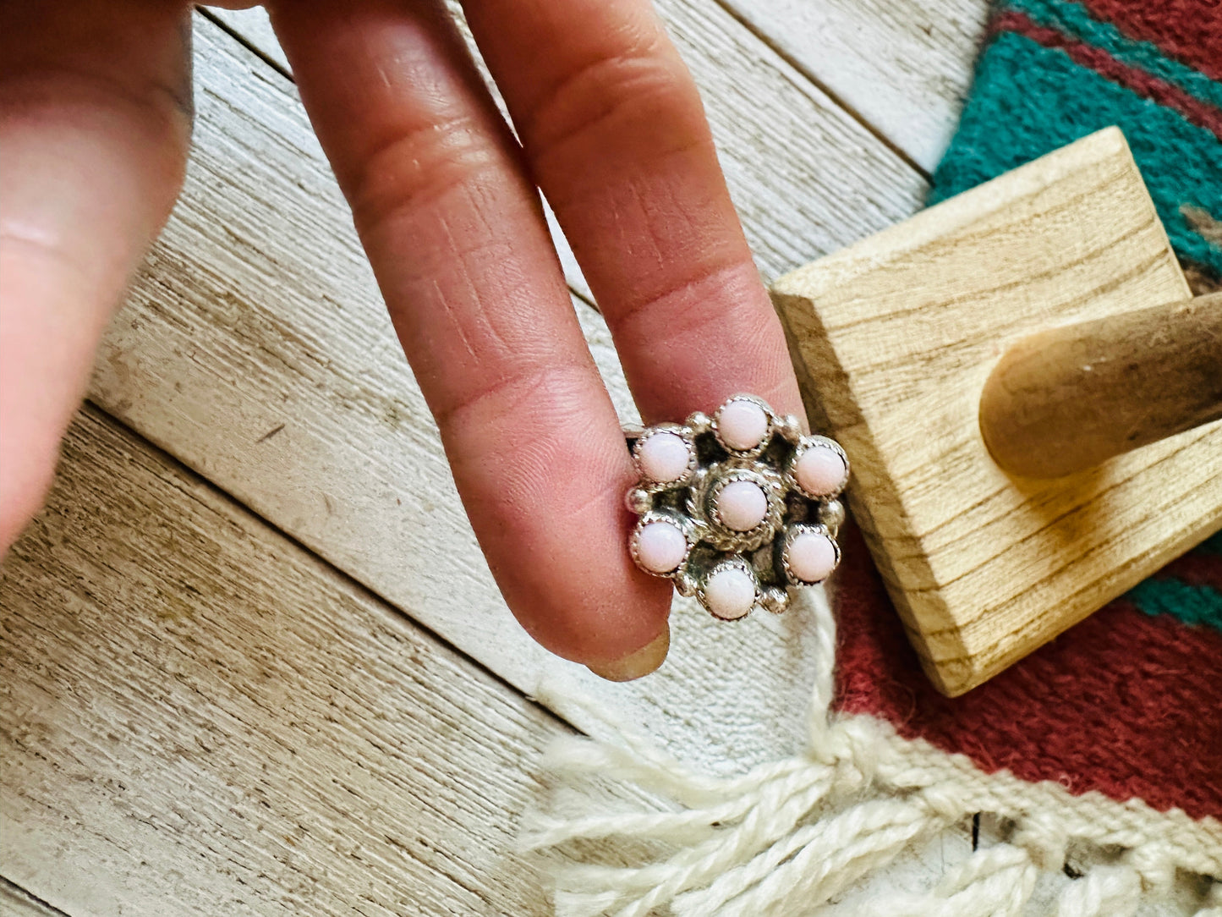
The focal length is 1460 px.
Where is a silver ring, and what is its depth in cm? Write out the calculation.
Location: (737, 505)
Edge pixels: (637, 483), (837, 529)
Size in pixels = √((837 - 637)² + (529 - 483)²) = 205 px
Actual size ≈ 2.3 cm
Depth = focal length × actual size / size in pixels = 1460 × 2.3 / 205 = 16.4 cm
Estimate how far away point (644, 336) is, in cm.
17.7
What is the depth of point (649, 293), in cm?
17.7
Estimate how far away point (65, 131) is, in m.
0.163
